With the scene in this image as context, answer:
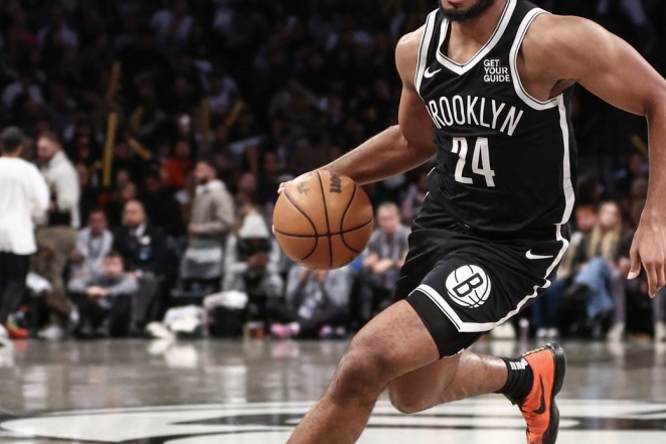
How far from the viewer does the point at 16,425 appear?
26.0ft

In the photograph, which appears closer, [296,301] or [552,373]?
[552,373]

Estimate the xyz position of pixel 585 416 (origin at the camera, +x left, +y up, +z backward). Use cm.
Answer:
(-124, -95, -838)

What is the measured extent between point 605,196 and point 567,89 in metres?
12.8

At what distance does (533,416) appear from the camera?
5.49 meters

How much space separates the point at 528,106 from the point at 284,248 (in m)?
0.91

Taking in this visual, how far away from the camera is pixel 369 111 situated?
18.7 m

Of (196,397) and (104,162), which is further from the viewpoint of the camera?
(104,162)

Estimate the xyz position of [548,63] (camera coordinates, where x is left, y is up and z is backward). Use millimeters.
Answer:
(-602, 441, -4771)

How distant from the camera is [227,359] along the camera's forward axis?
12711 mm

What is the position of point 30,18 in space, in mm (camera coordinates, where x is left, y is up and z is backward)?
(3547, 2385, -20206)

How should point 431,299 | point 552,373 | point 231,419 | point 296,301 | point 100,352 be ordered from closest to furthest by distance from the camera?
point 431,299, point 552,373, point 231,419, point 100,352, point 296,301

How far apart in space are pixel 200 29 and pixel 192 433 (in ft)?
43.5

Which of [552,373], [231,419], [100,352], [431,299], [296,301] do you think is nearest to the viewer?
[431,299]

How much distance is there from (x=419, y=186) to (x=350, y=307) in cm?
177

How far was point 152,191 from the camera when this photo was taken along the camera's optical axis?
17.1 m

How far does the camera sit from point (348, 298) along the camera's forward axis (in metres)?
15.6

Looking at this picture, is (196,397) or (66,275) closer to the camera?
(196,397)

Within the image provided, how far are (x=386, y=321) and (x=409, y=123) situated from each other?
0.87 meters

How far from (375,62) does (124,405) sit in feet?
35.1

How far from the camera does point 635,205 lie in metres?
15.4

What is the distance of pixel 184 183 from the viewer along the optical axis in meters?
17.9

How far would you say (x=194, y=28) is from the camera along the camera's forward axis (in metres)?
20.4
